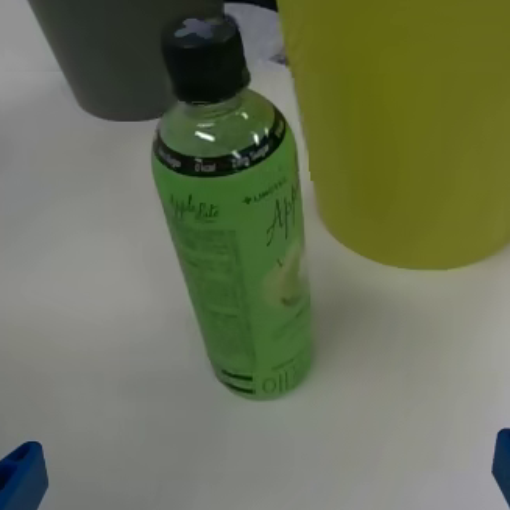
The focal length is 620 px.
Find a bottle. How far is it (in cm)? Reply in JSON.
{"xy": [225, 175], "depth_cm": 23.8}
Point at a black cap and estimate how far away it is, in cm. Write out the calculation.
Pixel: (197, 58)
Edge pixels: (194, 16), (216, 102)
Size in the image = √((216 - 194)² + (102 - 16)²) = 89 px
Actual size ≈ 3.2 cm
Distance from the camera = focal length · actual size / size in the image = 620 · 3.2 / 89 = 22.3 cm
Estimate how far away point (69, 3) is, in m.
0.485
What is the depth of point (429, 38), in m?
0.277
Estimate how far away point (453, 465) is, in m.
0.312
